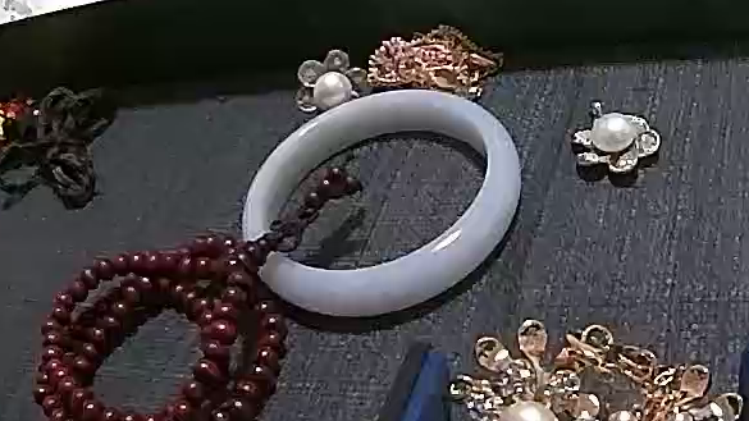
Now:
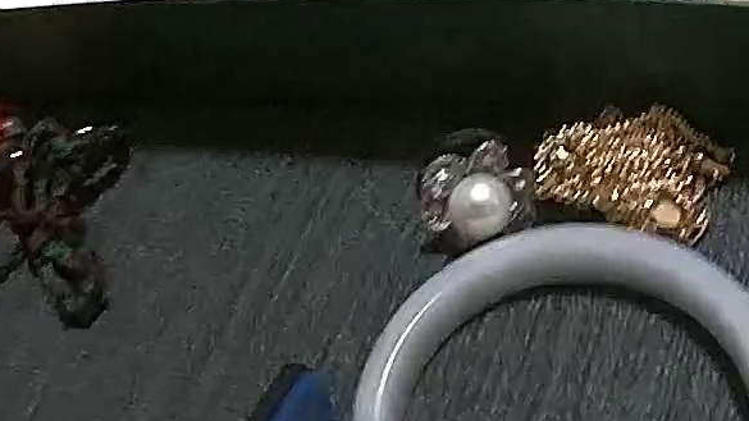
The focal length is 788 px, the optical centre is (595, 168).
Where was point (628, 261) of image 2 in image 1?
[417, 107]
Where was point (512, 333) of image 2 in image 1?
[352, 165]
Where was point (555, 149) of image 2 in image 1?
[380, 56]
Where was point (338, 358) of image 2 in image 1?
[242, 192]
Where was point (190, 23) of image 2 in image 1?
[158, 9]
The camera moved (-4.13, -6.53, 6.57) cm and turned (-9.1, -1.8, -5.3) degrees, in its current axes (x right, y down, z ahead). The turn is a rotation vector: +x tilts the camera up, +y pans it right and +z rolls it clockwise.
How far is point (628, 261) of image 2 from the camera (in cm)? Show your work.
Same point in image 1: (417, 107)
Lens distortion: small
Corrected for the turn = (417, 107) rotated by (9.1, 1.8, 5.3) degrees = (451, -36)
Disparity in y = -36 − 261 = -297 px
Pixels from centre = -36 − 168 = -204 px
Depth = (focal length × move down − pixels from centre × move ahead) ÷ disparity = (788 × (-6.53) − (-204) × 6.57) ÷ (-297) = (-5145.64 − (-1340.28)) ÷ (-297) = -3805.36 ÷ (-297) = 12.8 cm
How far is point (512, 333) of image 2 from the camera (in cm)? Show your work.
Same point in image 1: (352, 165)
Lens distortion: too large to triangulate
Depth by eye ≈ 13.0 cm
